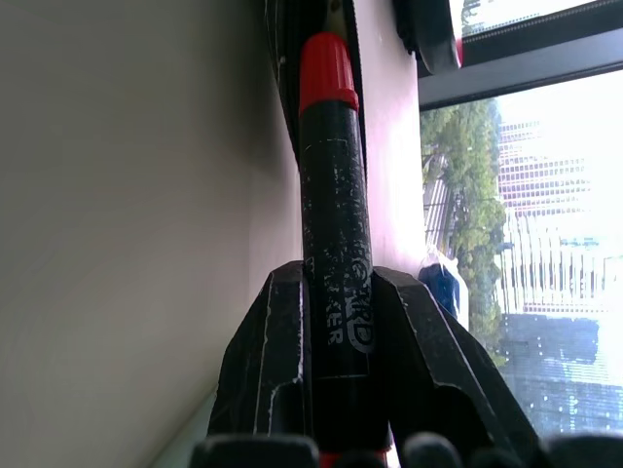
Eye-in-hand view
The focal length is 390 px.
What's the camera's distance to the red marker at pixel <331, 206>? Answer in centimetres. 9.4 centimetres
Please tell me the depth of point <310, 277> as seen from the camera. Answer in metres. 0.087 metres
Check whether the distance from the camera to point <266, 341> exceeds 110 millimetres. No
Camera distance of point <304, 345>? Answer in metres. 0.065 metres
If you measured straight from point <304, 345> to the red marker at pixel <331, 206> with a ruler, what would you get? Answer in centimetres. 3.9 centimetres
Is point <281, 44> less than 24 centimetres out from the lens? Yes
